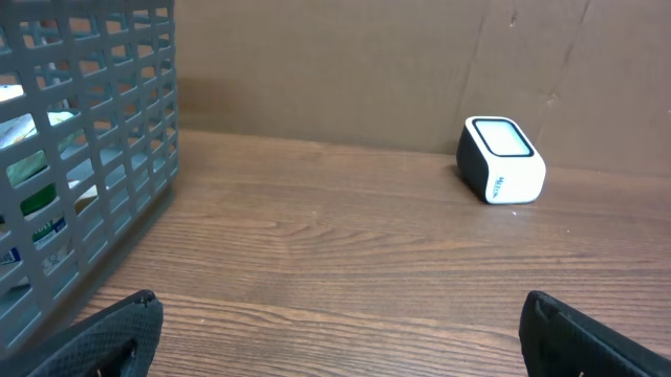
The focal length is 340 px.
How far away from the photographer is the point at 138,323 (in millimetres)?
83

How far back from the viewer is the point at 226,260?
0.344 meters

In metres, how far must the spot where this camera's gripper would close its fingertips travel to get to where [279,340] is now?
0.201

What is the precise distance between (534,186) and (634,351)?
46.7 centimetres

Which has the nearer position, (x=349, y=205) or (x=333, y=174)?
(x=349, y=205)

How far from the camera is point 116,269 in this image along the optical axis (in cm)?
32.3

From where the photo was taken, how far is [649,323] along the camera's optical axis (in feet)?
1.031

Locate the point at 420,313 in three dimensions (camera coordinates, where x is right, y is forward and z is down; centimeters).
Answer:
(7.6, 30.4, 11.1)

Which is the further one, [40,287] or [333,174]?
[333,174]

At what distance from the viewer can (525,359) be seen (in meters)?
0.087

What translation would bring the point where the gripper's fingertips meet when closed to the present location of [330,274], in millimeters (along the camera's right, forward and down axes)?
(-5, 242, 51)

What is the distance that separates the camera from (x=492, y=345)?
28.1 cm

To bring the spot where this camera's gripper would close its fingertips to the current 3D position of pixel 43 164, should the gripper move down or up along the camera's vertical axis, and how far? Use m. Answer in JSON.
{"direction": "up", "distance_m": 0.049}

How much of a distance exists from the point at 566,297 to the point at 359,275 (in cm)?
20.6

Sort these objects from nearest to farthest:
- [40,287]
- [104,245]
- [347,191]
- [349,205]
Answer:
[40,287]
[104,245]
[349,205]
[347,191]

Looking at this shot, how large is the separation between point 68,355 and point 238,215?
0.358m

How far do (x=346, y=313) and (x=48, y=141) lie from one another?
9.75 inches

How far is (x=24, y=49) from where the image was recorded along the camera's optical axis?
178 mm

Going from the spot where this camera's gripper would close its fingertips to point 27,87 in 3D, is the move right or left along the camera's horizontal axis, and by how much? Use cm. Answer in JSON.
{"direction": "left", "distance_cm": 16.8}

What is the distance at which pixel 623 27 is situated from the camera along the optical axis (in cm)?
50.1

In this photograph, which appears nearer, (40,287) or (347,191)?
(40,287)

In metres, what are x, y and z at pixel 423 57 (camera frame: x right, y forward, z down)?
(0.140, 0.552, -0.216)

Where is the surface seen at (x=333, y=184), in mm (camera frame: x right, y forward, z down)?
(-4, 494, -7)

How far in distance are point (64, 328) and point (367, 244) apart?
27.8 cm

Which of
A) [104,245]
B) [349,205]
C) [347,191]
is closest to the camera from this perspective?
[104,245]

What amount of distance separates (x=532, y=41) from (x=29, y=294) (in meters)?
0.654

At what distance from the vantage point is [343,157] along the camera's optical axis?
0.580 meters
